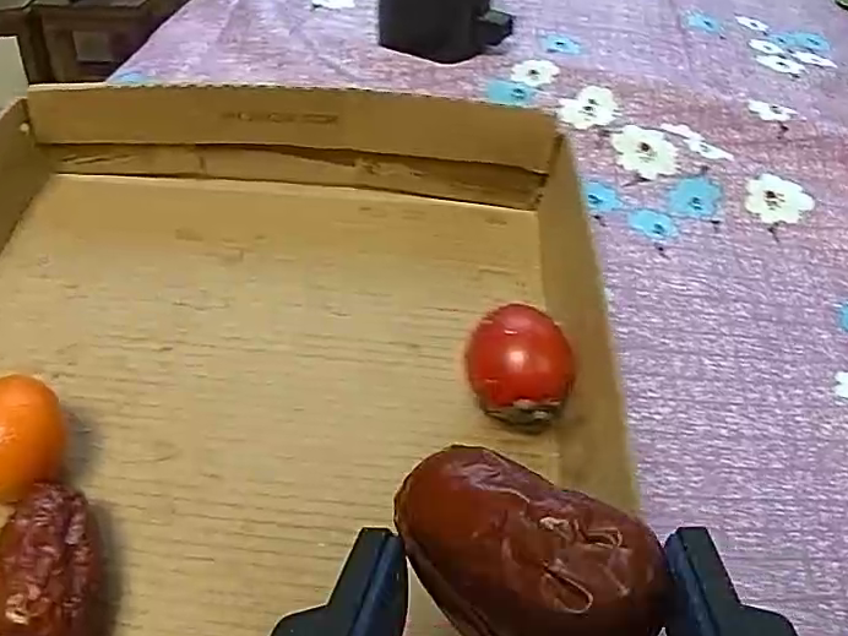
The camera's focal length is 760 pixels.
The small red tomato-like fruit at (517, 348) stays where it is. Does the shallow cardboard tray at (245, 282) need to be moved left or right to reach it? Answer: Right
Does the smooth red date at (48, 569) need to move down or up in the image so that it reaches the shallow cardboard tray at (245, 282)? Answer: Up
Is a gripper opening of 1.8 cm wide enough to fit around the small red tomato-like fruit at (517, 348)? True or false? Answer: False
